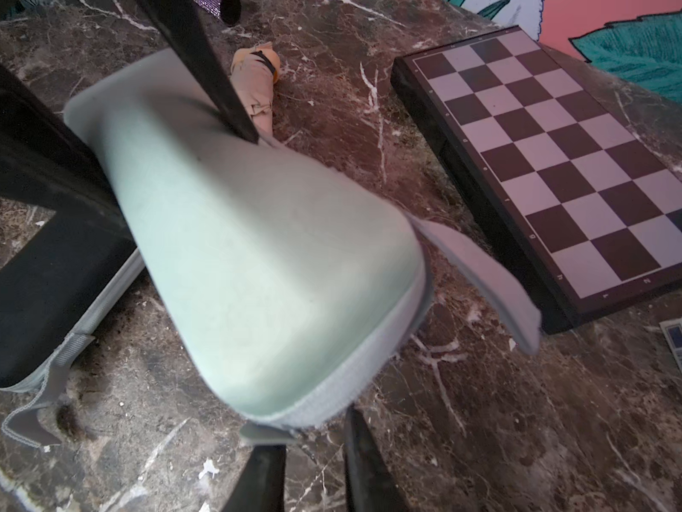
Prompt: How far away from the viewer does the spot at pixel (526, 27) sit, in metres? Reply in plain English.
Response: The range from the camera to the spot at pixel (526, 27) is 0.419 m.

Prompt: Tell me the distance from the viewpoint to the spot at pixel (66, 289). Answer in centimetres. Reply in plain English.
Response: The camera sees the spot at pixel (66, 289) at a depth of 17.4 cm.

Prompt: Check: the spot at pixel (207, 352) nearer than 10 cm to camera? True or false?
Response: true

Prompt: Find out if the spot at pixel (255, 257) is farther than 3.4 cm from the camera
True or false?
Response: true

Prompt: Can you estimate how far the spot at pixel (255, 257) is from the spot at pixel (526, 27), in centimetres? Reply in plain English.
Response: The distance from the spot at pixel (526, 27) to the spot at pixel (255, 257) is 52.1 cm.

